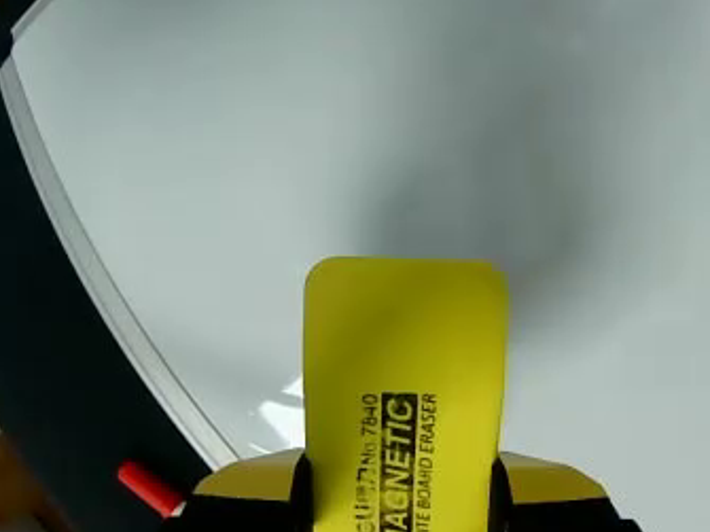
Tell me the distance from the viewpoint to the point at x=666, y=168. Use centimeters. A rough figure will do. 17 centimeters
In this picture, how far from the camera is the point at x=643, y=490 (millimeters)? 175 millimeters
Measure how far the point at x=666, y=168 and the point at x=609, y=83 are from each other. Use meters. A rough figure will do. 0.05 meters
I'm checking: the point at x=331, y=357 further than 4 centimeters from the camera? Yes
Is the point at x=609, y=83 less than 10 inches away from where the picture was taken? Yes
